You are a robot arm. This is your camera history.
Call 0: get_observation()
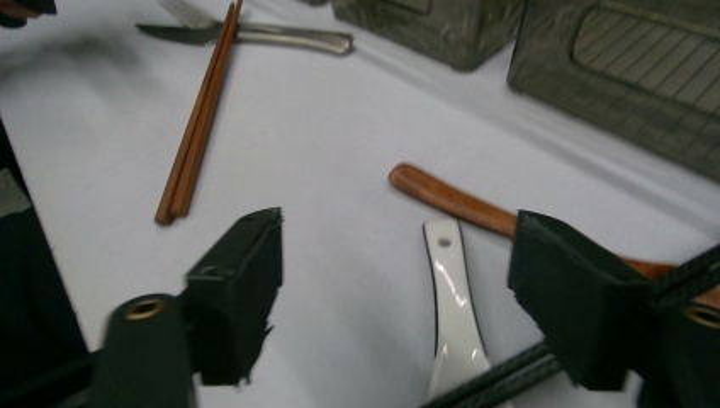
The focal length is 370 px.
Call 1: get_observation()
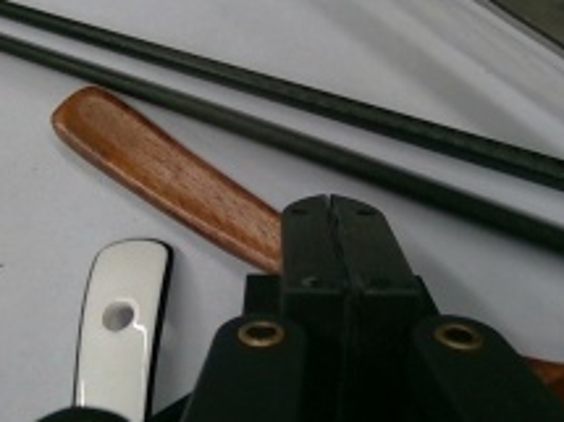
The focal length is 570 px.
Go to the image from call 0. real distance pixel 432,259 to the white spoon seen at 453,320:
2.8 centimetres
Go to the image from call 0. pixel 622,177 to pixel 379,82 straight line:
15.6 centimetres
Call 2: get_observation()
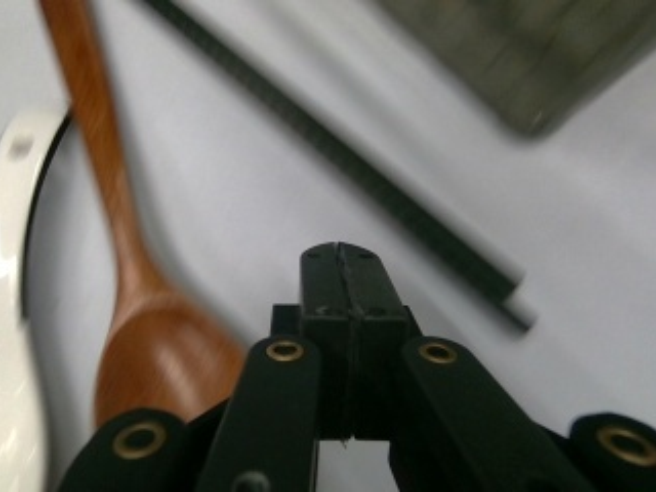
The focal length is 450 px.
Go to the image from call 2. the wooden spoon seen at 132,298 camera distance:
11.4 centimetres
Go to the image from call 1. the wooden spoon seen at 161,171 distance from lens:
12.8 centimetres
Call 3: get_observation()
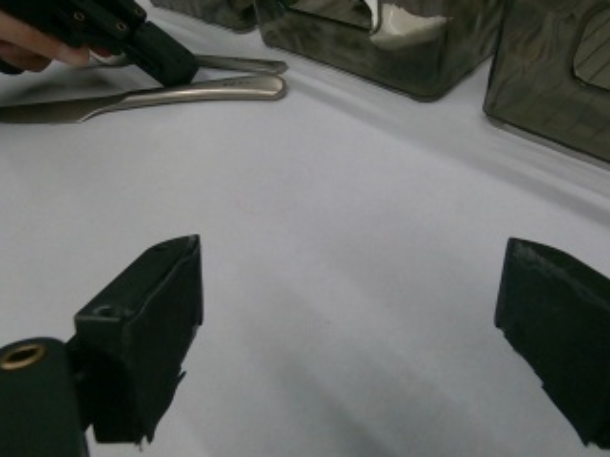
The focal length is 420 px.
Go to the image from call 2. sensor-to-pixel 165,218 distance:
12.8 centimetres
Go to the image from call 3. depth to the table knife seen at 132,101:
27.2 centimetres
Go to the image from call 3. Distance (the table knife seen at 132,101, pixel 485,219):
22.8 centimetres
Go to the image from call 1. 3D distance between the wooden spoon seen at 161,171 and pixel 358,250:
6.2 centimetres
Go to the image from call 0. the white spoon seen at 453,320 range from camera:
13.8 centimetres
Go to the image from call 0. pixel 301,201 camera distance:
20.0 centimetres
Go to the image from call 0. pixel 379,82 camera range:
25.8 centimetres
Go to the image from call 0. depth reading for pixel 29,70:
34.0 centimetres
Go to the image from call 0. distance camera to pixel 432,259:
15.7 centimetres
